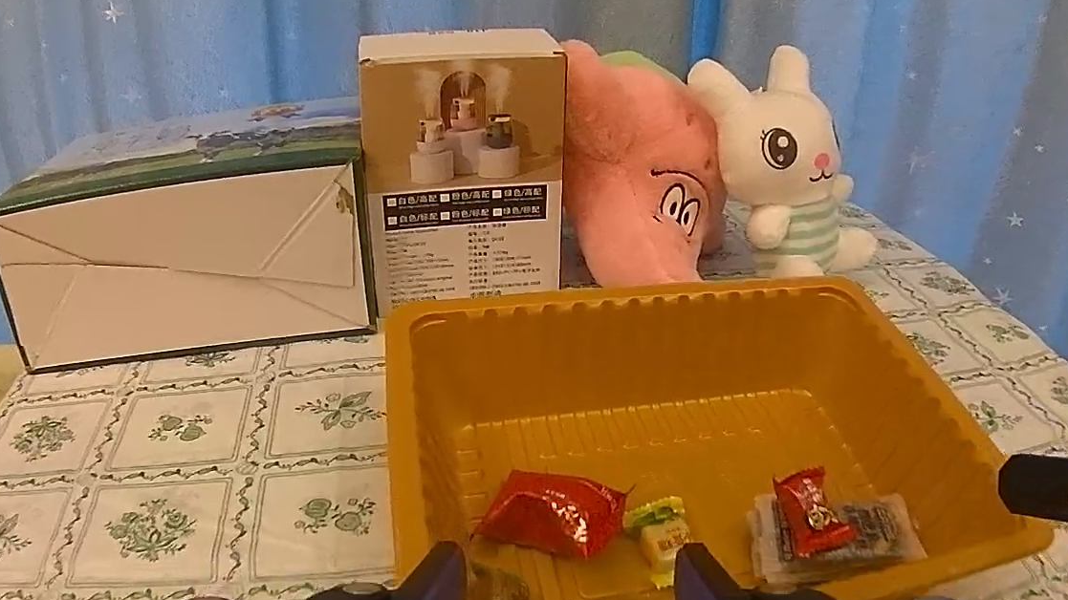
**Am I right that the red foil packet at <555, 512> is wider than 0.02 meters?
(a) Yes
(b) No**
(a) Yes

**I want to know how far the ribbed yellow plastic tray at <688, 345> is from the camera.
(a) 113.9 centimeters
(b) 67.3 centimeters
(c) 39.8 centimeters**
(c) 39.8 centimeters

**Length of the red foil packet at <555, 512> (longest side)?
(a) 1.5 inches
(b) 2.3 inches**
(b) 2.3 inches

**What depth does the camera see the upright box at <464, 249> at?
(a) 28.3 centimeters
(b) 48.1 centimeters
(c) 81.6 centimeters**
(b) 48.1 centimeters

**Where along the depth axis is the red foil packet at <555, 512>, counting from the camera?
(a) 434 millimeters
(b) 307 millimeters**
(b) 307 millimeters

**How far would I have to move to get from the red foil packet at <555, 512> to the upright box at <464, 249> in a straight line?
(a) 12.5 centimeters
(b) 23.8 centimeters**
(b) 23.8 centimeters

